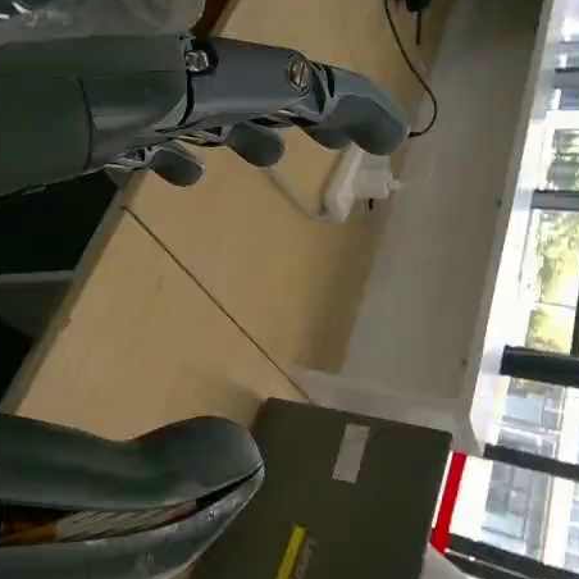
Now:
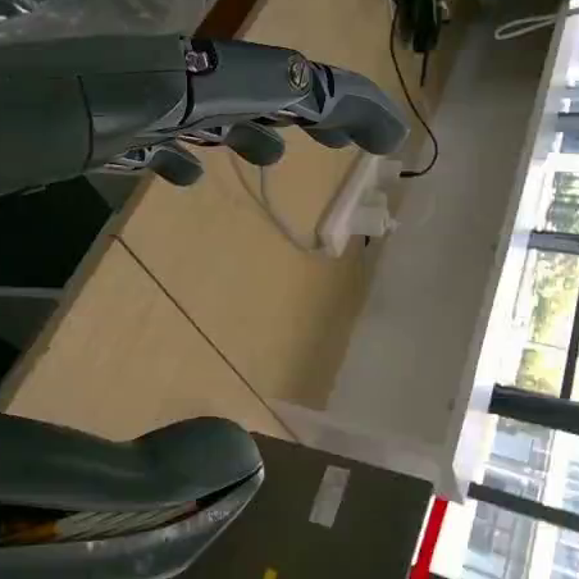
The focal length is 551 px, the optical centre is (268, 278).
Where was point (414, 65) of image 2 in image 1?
[409, 24]
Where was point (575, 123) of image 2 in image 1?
[573, 79]
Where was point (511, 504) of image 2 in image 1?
[527, 463]
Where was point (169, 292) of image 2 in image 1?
[181, 263]
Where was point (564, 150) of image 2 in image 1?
[563, 107]
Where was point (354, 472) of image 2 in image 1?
[373, 429]
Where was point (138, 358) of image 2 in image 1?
[155, 328]
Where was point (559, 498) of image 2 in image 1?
[573, 455]
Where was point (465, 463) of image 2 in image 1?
[480, 424]
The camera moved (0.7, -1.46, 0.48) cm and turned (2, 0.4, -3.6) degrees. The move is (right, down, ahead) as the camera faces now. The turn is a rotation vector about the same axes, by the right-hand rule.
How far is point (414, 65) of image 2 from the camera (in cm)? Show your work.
Match in image 1: (409, 24)
Lens distortion: small
With the camera's turn undone = (409, 24) rotated by (-2, -0.4, 3.6) degrees = (418, 56)
Disparity in y = 56 − 65 = -9 px, too small to triangulate
Depth ≈ 79.0 cm
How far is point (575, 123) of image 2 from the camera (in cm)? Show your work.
Match in image 1: (573, 79)
Lens distortion: small
With the camera's turn undone = (573, 79) rotated by (-2, -0.4, 3.6) degrees = (576, 120)
Disparity in y = 120 − 123 = -3 px, too small to triangulate
Depth ≈ 202.2 cm
